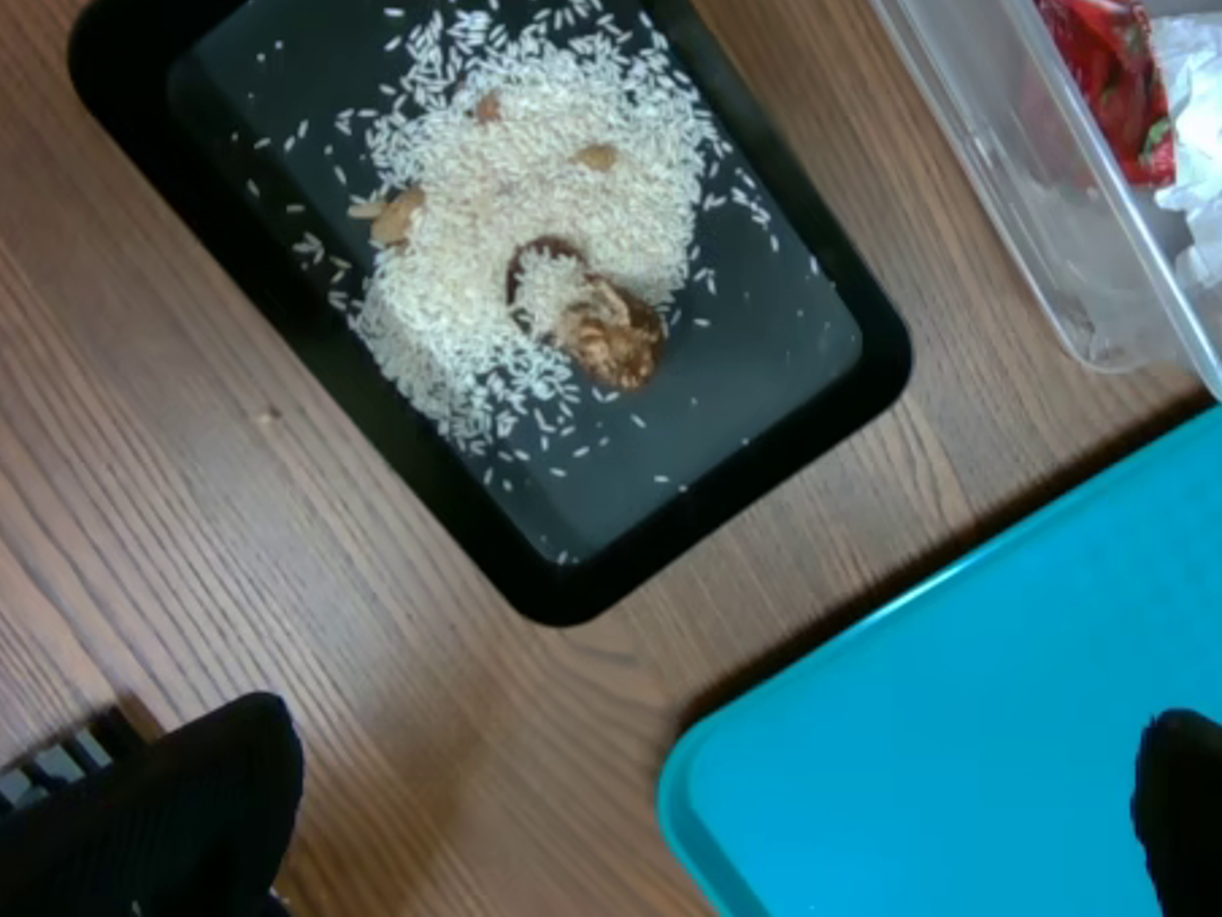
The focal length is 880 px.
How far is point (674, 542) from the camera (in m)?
0.37
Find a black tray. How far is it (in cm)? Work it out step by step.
Position in the image: (228, 41)
Edge pixels: (303, 362), (702, 25)
Span in pixels = sqrt((702 - 303)**2 + (362 - 25)**2) = 522 px
True span ~ 19.9 cm
Distance from the camera = focal length * true span / span in pixels = 880 * 19.9 / 522 = 33.5 cm
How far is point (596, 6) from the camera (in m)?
0.33
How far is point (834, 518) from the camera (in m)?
0.38
